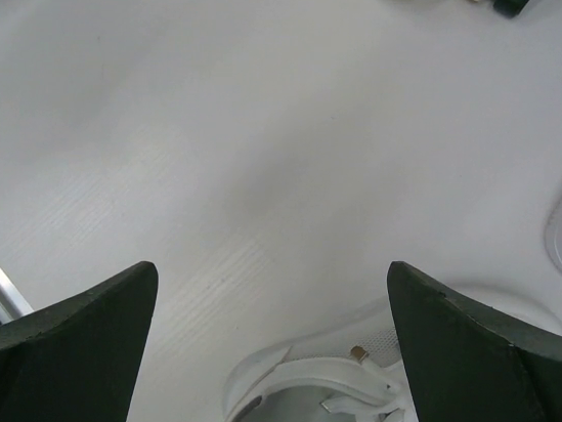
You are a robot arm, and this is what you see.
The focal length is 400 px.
**Question:** Please determine how far apart the point at x=78, y=46 and the point at x=273, y=30 are.
(A) 18.4 cm (B) 3.1 cm (C) 5.6 cm (D) 10.1 cm
**Answer:** A

**Question:** Next: the point at x=78, y=46 or the point at x=145, y=397, which is closer to the camera?
(A) the point at x=145, y=397 (B) the point at x=78, y=46
**Answer:** A

**Question:** How far away does the point at x=61, y=308 sit from the point where this was shot?
(A) 5.0 cm (B) 9.7 cm
**Answer:** B

**Question:** What's the range from the camera to the point at x=494, y=141?
(A) 33.2 cm (B) 250.6 cm (C) 65.1 cm (D) 127.7 cm
**Answer:** A

